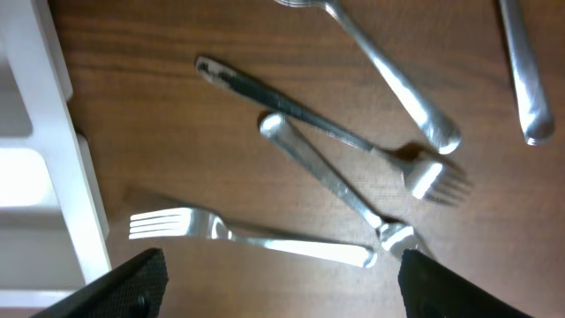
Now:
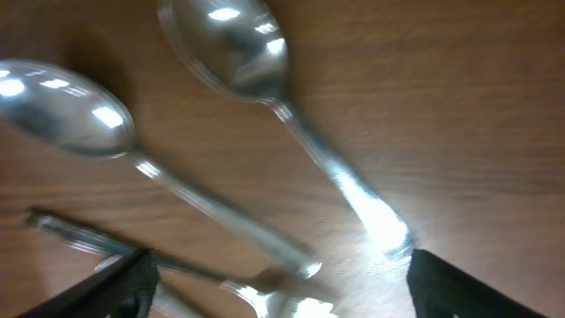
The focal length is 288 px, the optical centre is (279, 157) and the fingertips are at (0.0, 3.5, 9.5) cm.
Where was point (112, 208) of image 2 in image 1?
[285, 64]
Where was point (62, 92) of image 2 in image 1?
out of view
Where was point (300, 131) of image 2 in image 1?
out of view
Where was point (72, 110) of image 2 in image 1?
out of view
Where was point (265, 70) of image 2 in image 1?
out of view
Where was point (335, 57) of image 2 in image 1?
out of view
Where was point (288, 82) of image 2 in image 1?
out of view
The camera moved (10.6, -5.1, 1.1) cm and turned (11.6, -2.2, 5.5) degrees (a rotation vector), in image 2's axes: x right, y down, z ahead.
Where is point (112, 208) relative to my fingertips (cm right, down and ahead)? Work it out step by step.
Same point in image 1: (285, 64)
Lens distortion: small
With the camera's turn undone = (285, 64) rotated by (-11.6, 2.2, -5.5) degrees = (290, 124)
Disparity in x = 290 − 112 = 178 px
Pixels from centre = 290 − 279 = 11 px
Depth = (focal length × move right − pixels from centre × move ahead) / disparity = (288 × 10.6 − 11 × 1.1) / 178 = (3052.8 − 12.1) / 178 = 3040.7 / 178 = 17.1 cm
Right of the camera ≈ -10.1 cm
Down from the camera ≈ 3.1 cm
From the fingertips = (right, down, depth) − fingertips = (-10.1, 3.1, 17.1) − (0.0, 3.5, 9.5) = (-10.1, -0.4, 7.6) cm
Would closing now pinch that exact spot? no
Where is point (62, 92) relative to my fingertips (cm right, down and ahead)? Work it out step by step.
Same point in image 1: out of view, so can't triangulate
Estimated depth ≈ 14.2 cm
Right of the camera ≈ -10.9 cm
Down from the camera ≈ -3.3 cm
From the fingertips = (right, down, depth) − fingertips = (-10.9, -3.3, 14.2) − (0.0, 3.5, 9.5) = (-10.9, -6.8, 4.7) cm
Would closing now pinch that exact spot? no
